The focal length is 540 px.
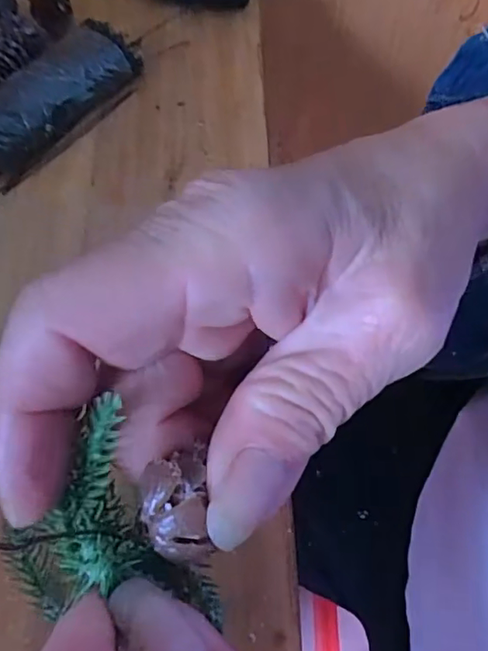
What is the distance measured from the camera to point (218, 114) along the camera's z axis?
30.8cm

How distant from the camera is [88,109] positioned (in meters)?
0.290

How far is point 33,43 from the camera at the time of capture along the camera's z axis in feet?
0.976

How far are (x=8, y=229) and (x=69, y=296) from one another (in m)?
0.184

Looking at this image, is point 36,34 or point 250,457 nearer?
point 250,457

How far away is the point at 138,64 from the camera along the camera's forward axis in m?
0.310

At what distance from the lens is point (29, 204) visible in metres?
0.268

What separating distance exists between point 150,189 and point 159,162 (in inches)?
0.69

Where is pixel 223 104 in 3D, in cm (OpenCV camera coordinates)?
(-1.1, -12.5, 31.1)

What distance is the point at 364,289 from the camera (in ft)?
0.374

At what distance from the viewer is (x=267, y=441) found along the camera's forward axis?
4.41 inches

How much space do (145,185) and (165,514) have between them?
0.676 ft

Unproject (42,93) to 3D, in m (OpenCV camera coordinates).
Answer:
(-0.102, -0.118, 0.279)

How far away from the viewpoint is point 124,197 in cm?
27.6

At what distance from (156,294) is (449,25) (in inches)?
17.31

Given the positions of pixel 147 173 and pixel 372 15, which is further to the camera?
pixel 372 15

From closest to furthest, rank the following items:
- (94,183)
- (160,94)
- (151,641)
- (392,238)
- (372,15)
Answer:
(151,641) → (392,238) → (94,183) → (160,94) → (372,15)

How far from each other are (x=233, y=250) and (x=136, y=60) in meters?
0.254

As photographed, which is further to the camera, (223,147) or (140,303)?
(223,147)

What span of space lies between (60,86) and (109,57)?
36 mm

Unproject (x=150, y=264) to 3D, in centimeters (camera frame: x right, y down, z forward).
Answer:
(-1.7, -1.1, 10.1)

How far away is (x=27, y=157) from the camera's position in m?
0.274

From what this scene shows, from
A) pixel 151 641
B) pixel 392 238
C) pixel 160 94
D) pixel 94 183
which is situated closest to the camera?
pixel 151 641
